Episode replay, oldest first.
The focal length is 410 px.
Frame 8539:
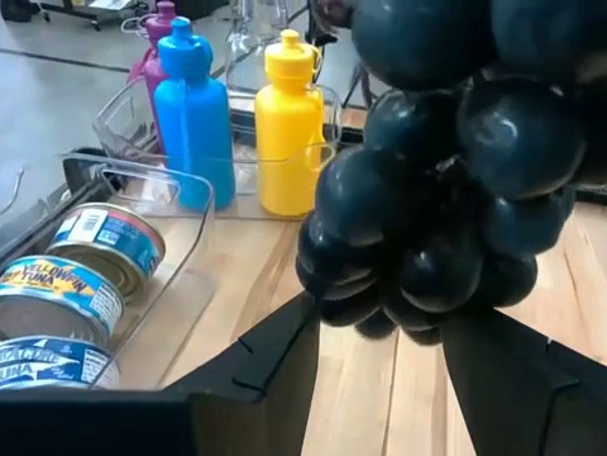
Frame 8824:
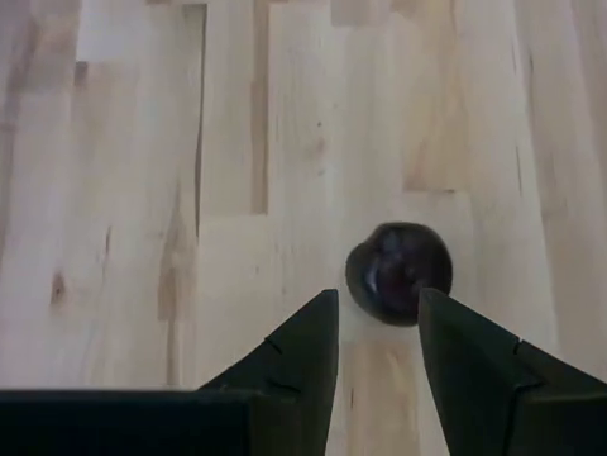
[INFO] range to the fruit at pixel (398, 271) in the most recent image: 7.9 inches
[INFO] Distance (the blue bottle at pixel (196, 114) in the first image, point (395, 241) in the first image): 14.6 inches
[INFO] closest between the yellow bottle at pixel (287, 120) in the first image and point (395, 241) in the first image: Point (395, 241) in the first image
